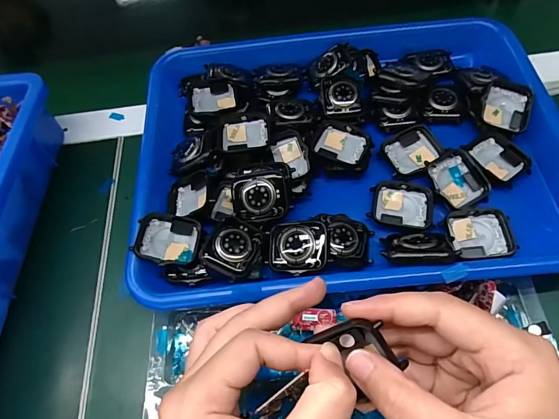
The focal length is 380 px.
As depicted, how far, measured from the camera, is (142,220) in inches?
10.69

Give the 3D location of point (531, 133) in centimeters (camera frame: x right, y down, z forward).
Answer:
(20.0, -6.0, 30.5)

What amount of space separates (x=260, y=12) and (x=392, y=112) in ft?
2.982

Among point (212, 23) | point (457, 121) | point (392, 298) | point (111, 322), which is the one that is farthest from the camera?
point (212, 23)

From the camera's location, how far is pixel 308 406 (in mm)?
152

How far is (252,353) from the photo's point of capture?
16.7 centimetres

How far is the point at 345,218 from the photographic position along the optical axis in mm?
276

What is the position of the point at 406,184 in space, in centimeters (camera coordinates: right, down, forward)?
(9.6, -1.9, 29.3)

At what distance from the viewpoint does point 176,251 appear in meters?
0.269

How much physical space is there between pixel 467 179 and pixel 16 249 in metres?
0.351

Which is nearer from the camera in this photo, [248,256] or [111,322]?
[248,256]

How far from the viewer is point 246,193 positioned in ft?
0.900

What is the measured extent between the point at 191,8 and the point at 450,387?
1.170m

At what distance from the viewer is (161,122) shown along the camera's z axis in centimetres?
33.0

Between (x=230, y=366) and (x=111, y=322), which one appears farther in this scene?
(x=111, y=322)

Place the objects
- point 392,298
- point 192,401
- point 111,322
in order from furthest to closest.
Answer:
point 111,322 > point 392,298 > point 192,401

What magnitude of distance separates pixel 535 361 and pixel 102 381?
0.841ft

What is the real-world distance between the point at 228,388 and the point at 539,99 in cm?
31.5

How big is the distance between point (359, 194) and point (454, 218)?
6.9 cm

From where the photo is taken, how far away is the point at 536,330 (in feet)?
0.794

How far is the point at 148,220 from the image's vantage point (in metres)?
0.274

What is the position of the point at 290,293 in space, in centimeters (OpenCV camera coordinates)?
(0.6, 4.3, 19.8)

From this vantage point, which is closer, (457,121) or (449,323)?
(449,323)
